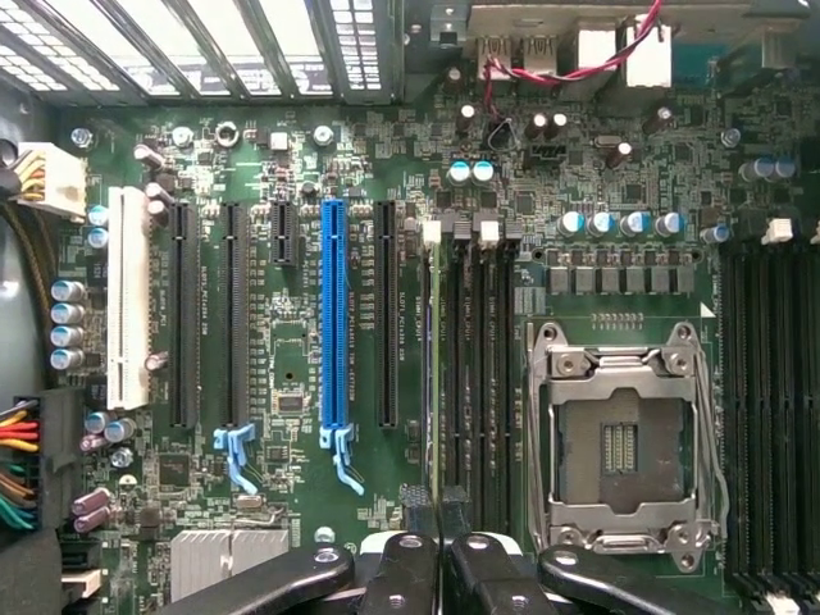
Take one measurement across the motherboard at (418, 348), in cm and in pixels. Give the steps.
Actual span ~ 30.2 cm
Edge pixels: (59, 356), (795, 340)
Apparent span = sqrt((795 - 59)**2 + (356 - 340)**2) = 736 px
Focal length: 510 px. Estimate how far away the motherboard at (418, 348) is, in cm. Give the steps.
Distance from the camera = focal length * actual span / apparent span = 510 * 30.2 / 736 = 20.9 cm
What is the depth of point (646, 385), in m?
0.203
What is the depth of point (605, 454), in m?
0.207
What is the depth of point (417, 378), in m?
0.209
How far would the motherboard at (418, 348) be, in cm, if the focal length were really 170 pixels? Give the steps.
Distance from the camera = focal length * actual span / apparent span = 170 * 30.2 / 736 = 7.0 cm
